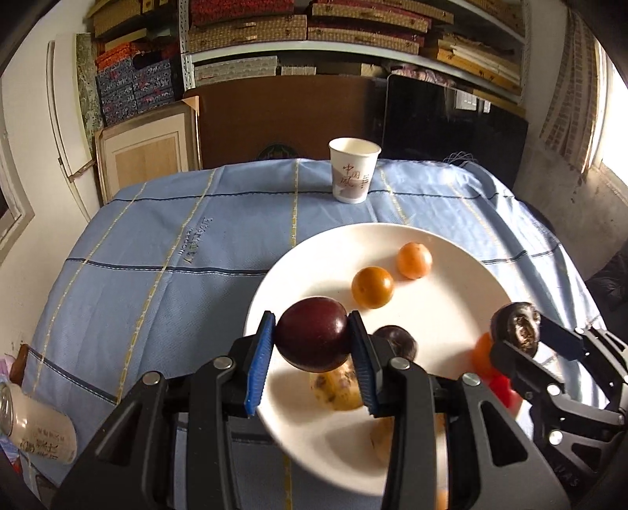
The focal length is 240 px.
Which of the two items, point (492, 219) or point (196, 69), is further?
point (196, 69)

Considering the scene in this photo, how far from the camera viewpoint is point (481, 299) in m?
0.210

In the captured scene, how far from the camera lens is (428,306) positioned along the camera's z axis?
0.713ft

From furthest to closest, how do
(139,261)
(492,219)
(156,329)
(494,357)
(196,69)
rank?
(196,69) > (492,219) > (139,261) > (156,329) > (494,357)

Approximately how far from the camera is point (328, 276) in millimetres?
234

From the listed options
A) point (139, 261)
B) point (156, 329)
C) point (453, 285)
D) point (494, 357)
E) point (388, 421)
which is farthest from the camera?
point (139, 261)

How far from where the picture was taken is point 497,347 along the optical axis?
96 millimetres

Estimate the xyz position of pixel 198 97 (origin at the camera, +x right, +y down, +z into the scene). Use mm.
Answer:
(-513, -737, 836)

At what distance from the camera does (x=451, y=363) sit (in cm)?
17.3

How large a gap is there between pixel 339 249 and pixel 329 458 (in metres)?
0.189

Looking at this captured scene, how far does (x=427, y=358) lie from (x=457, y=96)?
122.8 centimetres

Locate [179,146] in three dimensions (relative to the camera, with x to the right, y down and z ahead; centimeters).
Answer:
(-61.3, -52.6, 92.1)

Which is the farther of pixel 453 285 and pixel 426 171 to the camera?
pixel 426 171

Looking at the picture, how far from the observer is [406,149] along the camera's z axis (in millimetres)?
1012

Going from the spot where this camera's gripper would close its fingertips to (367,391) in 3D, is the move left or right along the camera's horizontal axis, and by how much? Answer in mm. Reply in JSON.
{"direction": "right", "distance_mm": 20}

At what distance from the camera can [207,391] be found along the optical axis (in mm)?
61

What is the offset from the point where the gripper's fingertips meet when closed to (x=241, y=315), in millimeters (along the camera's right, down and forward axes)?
(-65, 18, 86)

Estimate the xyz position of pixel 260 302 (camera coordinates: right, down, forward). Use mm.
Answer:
(-40, 34, 184)

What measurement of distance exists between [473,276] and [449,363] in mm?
104

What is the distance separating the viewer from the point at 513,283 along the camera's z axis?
0.244 meters

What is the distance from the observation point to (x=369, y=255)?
9.98 inches

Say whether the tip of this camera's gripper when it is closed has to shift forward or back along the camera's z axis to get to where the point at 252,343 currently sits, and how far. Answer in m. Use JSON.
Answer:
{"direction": "back", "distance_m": 0.038}

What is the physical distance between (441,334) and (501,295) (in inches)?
3.34

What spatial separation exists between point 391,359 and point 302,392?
10.6cm

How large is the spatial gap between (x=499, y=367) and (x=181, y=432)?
0.734ft

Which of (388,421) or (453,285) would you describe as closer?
(388,421)

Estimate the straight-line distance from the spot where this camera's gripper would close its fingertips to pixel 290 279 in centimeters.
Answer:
8.5
